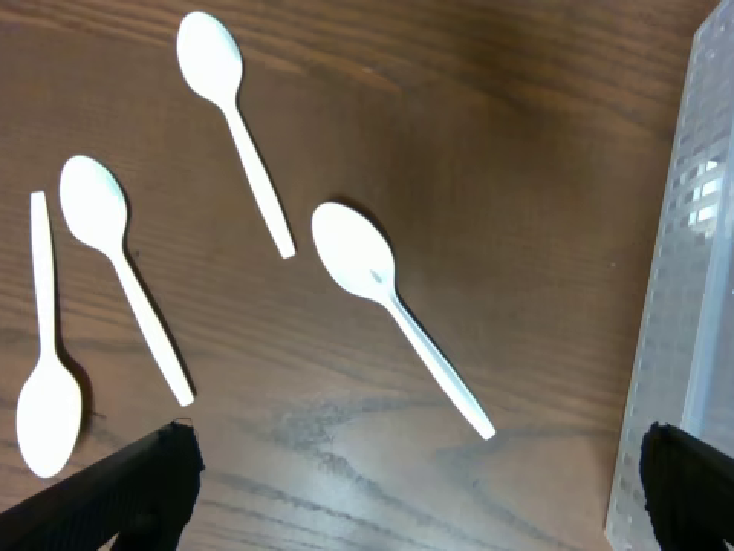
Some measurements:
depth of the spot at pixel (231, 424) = 0.304 m
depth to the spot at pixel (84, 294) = 0.318 m
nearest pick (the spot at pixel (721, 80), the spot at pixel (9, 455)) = the spot at pixel (721, 80)
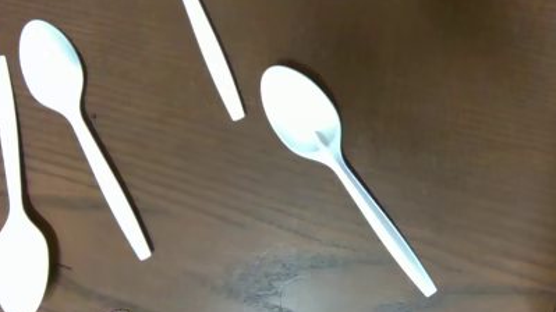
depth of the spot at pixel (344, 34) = 0.280 m
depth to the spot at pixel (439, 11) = 0.270 m
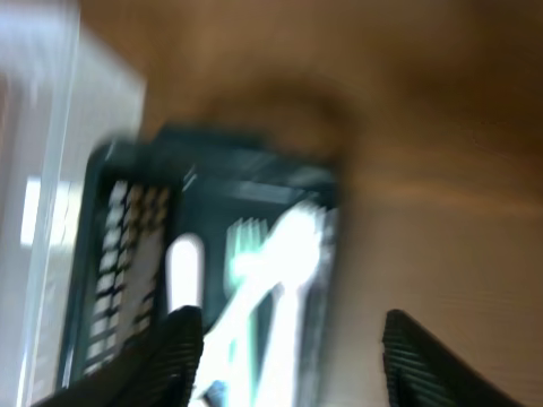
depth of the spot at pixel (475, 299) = 0.231 m
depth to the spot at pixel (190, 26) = 0.268 m
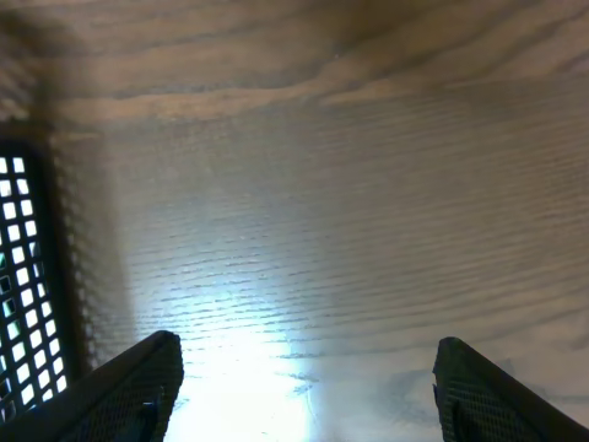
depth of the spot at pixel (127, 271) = 0.262 m
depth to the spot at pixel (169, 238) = 0.258 m
